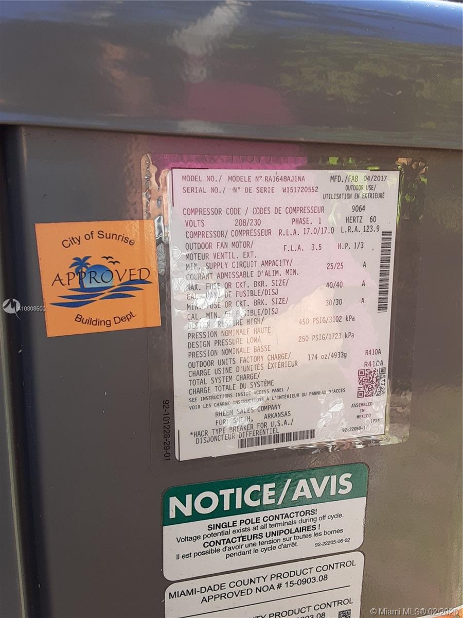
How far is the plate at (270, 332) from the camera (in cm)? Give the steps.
Endpoints: (280, 169), (280, 448)
True size ≈ 12.2 cm
Size in pixels = 448 - 169 = 279 px
Focal length ≈ 480 px
Distance = focal length * true size / size in pixels = 480 * 12.2 / 279 = 21.0 cm
